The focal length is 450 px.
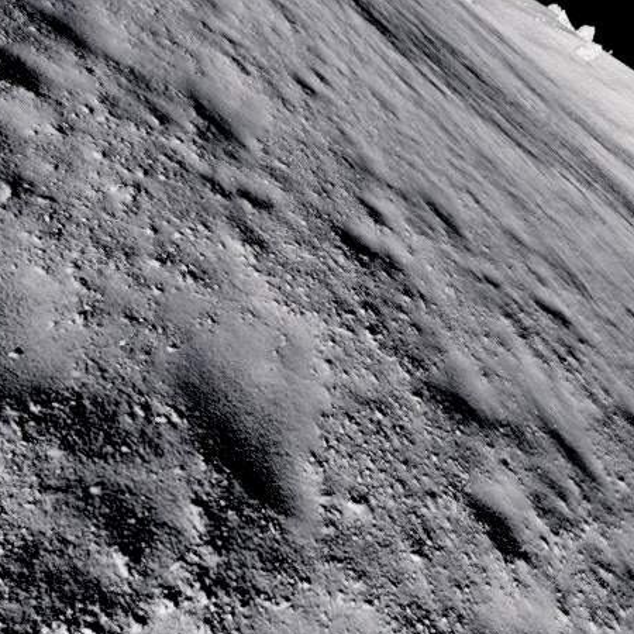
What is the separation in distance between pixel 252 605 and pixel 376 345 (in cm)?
245

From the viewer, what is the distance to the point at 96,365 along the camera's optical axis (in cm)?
298

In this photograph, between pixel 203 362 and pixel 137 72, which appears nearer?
pixel 203 362

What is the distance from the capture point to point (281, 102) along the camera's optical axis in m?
6.84

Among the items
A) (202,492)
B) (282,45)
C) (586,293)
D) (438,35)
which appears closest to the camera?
(202,492)

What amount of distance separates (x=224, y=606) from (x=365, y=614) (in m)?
0.90

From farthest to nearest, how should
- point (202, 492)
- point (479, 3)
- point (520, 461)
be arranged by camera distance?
point (479, 3), point (520, 461), point (202, 492)

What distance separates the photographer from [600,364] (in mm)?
7333

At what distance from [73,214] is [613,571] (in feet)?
18.9

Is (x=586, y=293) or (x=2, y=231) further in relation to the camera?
(x=586, y=293)

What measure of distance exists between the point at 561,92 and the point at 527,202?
53.6 meters

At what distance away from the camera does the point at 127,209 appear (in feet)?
12.7

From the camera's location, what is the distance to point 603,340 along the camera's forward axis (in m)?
8.13

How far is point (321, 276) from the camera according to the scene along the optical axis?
15.5ft

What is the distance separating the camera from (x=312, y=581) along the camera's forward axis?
2.86 m

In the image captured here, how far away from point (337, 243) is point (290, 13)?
26.5 feet

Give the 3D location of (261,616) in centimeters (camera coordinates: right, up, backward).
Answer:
(-28, -160, -263)

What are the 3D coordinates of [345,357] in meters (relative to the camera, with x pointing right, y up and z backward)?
(0.29, -0.35, -4.18)

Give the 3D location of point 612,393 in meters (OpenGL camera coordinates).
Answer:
(4.73, -1.21, -6.84)

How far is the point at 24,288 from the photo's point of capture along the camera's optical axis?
3032 mm

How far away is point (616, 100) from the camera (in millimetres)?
62865

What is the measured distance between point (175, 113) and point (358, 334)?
10.7 ft

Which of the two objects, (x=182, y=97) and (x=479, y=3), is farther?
(x=479, y=3)
